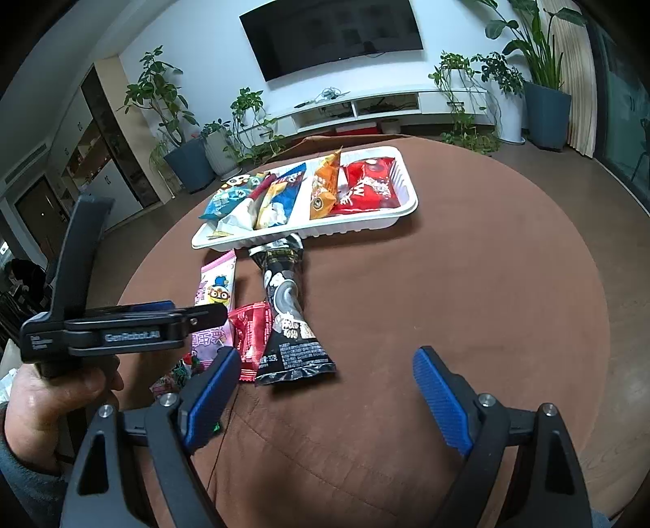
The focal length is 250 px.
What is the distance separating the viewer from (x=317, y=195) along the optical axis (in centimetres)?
25.0

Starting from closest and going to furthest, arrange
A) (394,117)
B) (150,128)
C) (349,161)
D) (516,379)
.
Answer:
(516,379) → (349,161) → (394,117) → (150,128)

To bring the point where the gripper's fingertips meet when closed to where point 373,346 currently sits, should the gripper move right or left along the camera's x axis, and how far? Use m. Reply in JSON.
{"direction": "right", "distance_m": 0.031}

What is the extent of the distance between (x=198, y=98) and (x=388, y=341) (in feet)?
8.275

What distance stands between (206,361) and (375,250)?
17.6 cm

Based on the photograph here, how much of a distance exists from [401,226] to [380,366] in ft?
0.480

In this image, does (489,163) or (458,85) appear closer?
(489,163)

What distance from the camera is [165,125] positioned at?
1626 millimetres

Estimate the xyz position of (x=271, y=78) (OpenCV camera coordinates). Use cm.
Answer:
(-43.9, -164.5, 149.4)

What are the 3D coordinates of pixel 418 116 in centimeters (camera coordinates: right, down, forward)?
(69.4, -123.8, 148.7)

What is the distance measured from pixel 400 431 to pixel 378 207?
0.632ft

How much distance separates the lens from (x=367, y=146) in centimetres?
42.8

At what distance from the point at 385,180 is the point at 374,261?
9.1cm

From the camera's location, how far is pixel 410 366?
146 mm

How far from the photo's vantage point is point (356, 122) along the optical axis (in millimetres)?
1606

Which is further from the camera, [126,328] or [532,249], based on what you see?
[532,249]

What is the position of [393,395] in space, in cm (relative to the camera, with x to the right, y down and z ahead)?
(4.1, 7.0, 13.7)

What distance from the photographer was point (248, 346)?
0.567 feet

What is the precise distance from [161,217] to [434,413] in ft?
8.707

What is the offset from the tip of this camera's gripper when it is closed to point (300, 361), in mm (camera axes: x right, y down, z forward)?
(-17, 13, 20)

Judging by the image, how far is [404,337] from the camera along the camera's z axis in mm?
161

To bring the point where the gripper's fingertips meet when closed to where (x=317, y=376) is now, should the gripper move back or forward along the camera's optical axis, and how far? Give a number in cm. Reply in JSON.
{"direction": "forward", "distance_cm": 3.0}

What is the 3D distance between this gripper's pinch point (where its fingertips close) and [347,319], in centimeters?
5.7

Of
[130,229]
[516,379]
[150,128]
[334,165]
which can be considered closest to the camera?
[516,379]

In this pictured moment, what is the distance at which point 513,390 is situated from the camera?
111 millimetres

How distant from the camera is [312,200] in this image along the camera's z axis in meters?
0.256

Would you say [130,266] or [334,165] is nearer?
[334,165]
